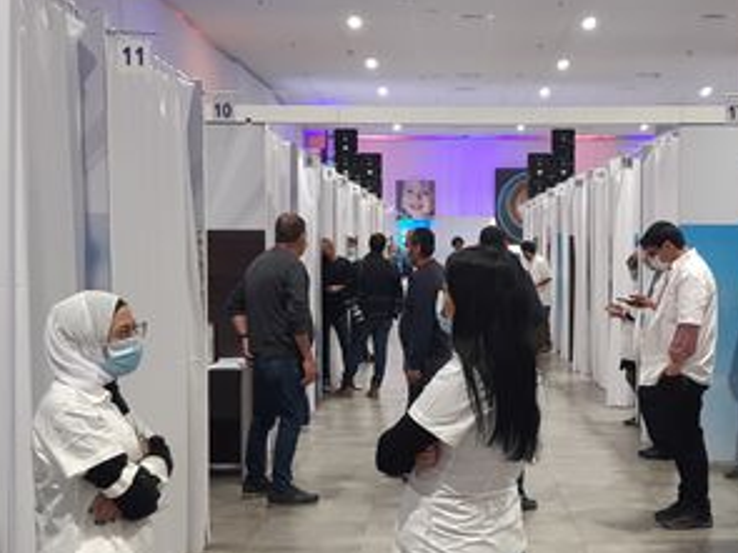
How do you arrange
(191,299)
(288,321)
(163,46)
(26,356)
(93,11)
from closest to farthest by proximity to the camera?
(26,356), (93,11), (191,299), (288,321), (163,46)

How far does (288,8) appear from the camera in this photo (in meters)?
16.5

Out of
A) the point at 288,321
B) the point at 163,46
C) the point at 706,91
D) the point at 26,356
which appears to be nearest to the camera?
the point at 26,356

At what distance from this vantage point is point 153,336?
18.6 ft

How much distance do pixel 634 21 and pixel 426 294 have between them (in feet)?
32.8

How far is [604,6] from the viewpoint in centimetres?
1612

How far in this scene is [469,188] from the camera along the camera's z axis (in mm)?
31988

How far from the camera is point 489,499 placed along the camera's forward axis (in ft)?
9.06

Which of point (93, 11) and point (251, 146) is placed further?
point (251, 146)

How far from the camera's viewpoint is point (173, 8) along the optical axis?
1651 cm

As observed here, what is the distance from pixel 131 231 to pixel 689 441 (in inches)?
124

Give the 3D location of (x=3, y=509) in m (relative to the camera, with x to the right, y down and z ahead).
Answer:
(-0.97, 0.63, 3.73)

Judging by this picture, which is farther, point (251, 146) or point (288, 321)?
point (251, 146)

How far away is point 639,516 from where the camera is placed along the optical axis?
7.17 m

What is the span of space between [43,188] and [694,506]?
4.11 meters

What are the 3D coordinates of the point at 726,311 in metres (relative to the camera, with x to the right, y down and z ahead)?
(2.26, 0.22, 8.55)

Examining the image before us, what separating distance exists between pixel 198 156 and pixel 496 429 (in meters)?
4.23

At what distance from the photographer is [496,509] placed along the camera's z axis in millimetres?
2772

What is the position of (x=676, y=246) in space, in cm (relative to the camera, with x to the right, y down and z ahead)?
(154, -15, 678)

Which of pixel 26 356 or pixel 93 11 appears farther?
pixel 93 11

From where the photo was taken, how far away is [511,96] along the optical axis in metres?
24.8

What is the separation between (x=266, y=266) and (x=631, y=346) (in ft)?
14.0

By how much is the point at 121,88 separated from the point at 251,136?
14.0ft
